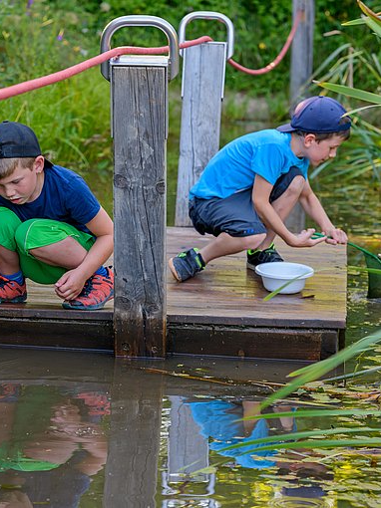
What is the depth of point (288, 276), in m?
7.665
